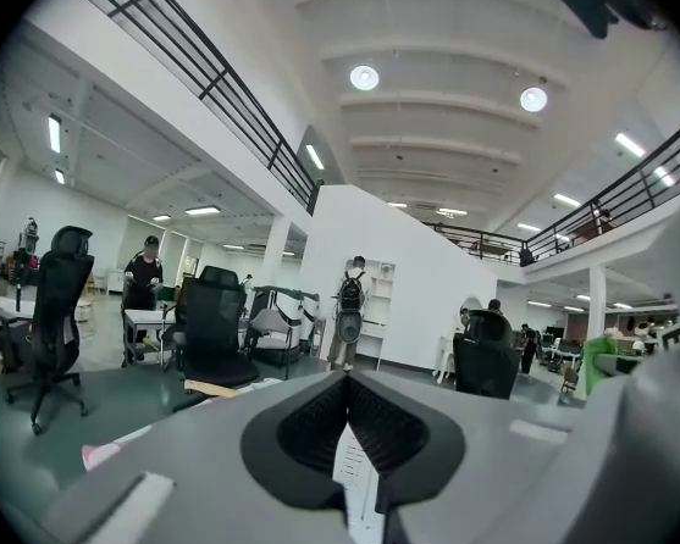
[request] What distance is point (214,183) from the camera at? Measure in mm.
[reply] 2695 millimetres
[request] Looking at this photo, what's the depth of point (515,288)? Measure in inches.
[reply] 158.4 inches
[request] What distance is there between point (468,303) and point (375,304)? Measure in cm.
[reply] 172.7 centimetres
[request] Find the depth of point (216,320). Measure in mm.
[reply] 1316 millimetres
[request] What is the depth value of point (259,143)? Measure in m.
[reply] 2.521 metres
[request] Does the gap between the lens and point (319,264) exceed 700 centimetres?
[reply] no
